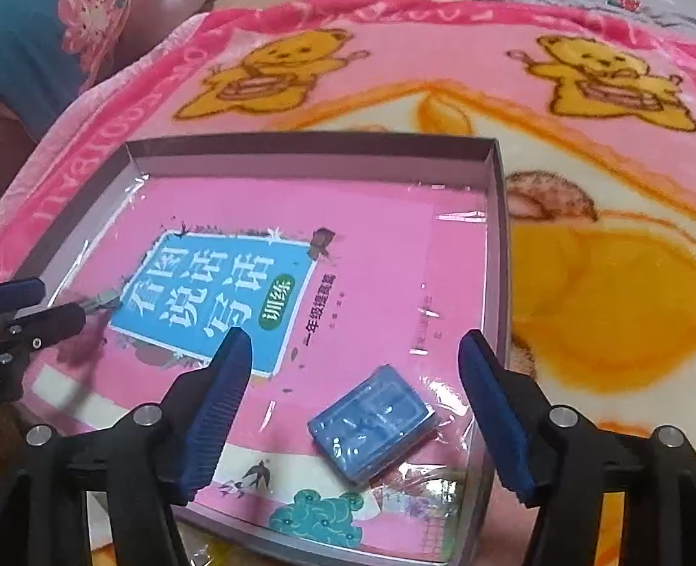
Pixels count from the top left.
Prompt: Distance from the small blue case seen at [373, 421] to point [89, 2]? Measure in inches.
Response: 24.2 inches

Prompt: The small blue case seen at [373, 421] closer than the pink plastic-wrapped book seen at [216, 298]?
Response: yes

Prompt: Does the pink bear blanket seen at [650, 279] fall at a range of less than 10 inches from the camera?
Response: yes

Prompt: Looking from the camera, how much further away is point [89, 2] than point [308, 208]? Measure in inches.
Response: 4.2 inches

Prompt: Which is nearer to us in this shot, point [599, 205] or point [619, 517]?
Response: point [619, 517]

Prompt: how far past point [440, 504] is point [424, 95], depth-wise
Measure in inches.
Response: 7.1 inches

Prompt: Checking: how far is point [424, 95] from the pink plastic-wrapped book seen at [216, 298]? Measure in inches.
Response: 9.8 inches

